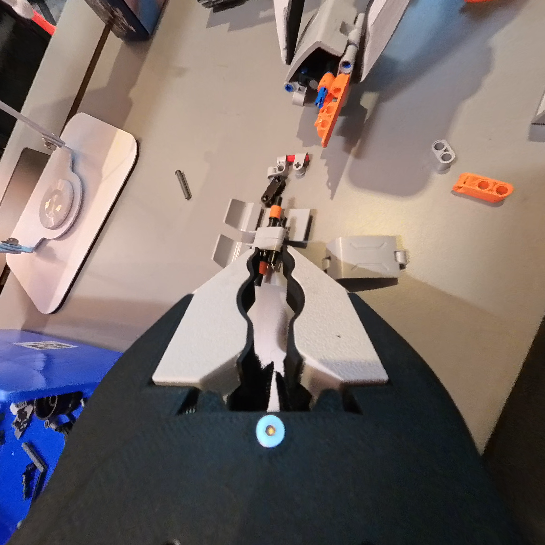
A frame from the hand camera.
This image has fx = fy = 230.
Q: Please tell me the depth of the point at (435, 32) as seen from the camera. I need it in inches. Number only.
A: 5.8
Q: In terms of distance from the camera, does the point at (285, 533) exceed the point at (204, 7)? True or false?
A: false
Q: What distance separates the point at (444, 183) from the camera, in inches? Number only.
A: 5.2
Q: Distance from camera: which is greater, the point at (110, 227) or the point at (485, 154)?
A: point at (110, 227)
Q: Length of the straight line joining the point at (110, 227) and the point at (485, 154), in inches? Number only.
A: 12.4
Q: Estimate depth: the point at (104, 60). I need it in inches. Number only.
A: 11.9
Q: Tell me the distance between the point at (435, 32) and the point at (104, 60). I need it in inches. Number only.
A: 15.1
